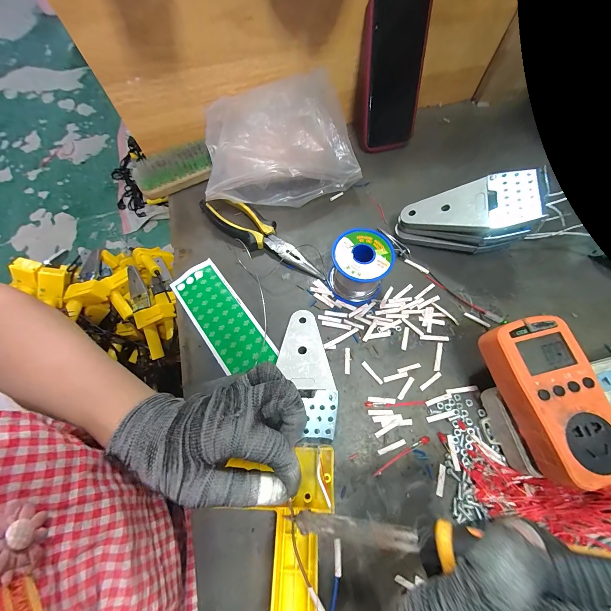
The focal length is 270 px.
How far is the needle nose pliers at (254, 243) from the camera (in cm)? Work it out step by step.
Edge pixels: (203, 200), (326, 282)
Physical size across the line of sight ≈ 19.5 cm
Size in pixels = √((326 - 203)² + (282 - 200)²) = 148 px
Depth = focal length × physical size / size in pixels = 270 × 19.5 / 148 = 35.6 cm
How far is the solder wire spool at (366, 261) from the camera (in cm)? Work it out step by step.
Edge pixels: (361, 228), (361, 304)
Physical size across the line of sight ≈ 8.8 cm
Size in pixels = 304 - 228 = 76 px
Depth = focal length × physical size / size in pixels = 270 × 8.8 / 76 = 31.3 cm
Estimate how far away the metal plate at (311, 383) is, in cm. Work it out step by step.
Edge pixels: (292, 314), (330, 443)
Physical size across the line of sight ≈ 14.0 cm
Size in pixels = √((330 - 292)² + (443 - 314)²) = 134 px
Depth = focal length × physical size / size in pixels = 270 × 14.0 / 134 = 28.2 cm
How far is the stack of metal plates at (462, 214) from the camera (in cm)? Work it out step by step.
Edge pixels: (395, 234), (549, 182)
Physical size across the line of sight ≈ 19.5 cm
Size in pixels = √((549 - 395)² + (234 - 182)²) = 163 px
Depth = focal length × physical size / size in pixels = 270 × 19.5 / 163 = 32.3 cm
